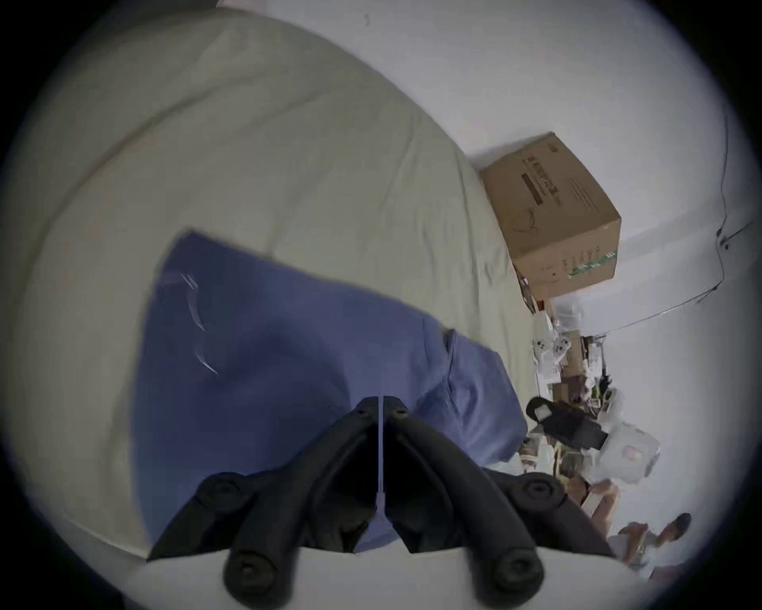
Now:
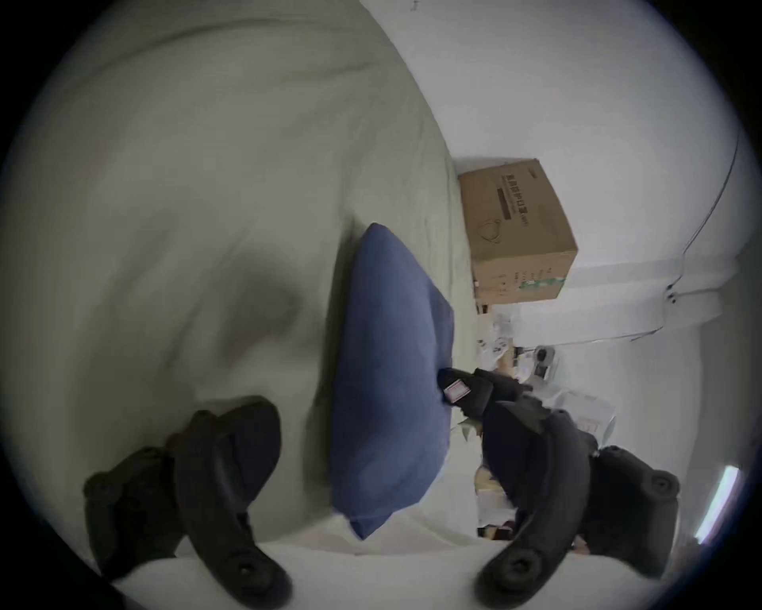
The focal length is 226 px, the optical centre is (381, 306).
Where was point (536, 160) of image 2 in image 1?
[552, 133]
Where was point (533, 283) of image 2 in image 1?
[585, 267]
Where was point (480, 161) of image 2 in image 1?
[496, 151]
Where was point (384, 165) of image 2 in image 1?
[345, 190]
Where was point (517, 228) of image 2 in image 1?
[552, 211]
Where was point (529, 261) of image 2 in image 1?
[573, 244]
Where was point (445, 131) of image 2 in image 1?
[451, 131]
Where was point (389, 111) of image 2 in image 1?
[354, 130]
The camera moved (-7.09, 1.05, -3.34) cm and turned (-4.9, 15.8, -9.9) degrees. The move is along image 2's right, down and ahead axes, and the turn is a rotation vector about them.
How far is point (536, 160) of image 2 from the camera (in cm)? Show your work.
Same point in image 1: (552, 133)
Lens distortion: too large to triangulate
Depth by eye ≈ 87.6 cm
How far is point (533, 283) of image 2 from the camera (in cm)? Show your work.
Same point in image 1: (585, 267)
Lens distortion: too large to triangulate
Depth by eye ≈ 97.2 cm
